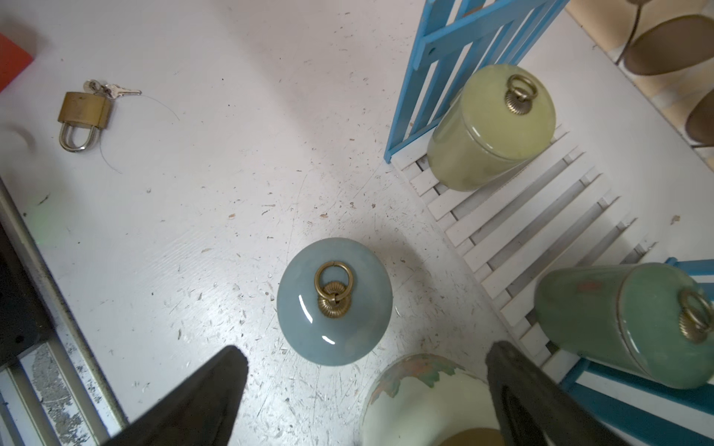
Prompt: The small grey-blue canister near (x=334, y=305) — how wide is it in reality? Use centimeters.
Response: 8 cm

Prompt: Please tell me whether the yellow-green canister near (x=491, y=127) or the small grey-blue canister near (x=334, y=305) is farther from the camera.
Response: the yellow-green canister

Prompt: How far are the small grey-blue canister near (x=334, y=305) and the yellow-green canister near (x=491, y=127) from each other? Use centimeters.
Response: 17 cm

